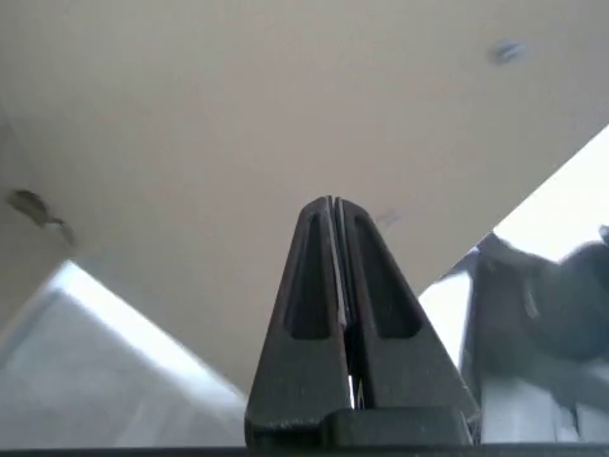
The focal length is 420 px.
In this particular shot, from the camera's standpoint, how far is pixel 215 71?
274 millimetres

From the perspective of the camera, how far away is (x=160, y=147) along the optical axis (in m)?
0.353

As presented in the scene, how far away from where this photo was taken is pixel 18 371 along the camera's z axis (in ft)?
2.008

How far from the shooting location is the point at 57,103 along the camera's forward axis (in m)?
0.369

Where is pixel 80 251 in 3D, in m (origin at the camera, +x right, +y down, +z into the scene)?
(-0.328, 0.035, 0.605)

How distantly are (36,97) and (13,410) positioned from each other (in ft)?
1.551

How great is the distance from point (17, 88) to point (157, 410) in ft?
1.668

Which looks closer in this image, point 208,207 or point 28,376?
point 208,207

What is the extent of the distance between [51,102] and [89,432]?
19.36 inches

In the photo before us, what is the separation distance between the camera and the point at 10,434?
57.3 centimetres

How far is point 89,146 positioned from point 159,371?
1.411ft

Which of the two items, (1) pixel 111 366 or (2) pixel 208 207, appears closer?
(2) pixel 208 207

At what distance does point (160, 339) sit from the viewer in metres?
0.708

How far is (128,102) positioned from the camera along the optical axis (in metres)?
0.329

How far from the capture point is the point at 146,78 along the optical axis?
0.303 metres

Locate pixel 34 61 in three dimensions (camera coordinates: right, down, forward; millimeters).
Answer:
(-223, -138, 341)

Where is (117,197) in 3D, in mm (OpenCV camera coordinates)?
(-199, -33, 441)

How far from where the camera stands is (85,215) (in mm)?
507

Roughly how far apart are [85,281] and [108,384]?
6.72 inches

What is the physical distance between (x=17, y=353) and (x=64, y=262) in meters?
0.152
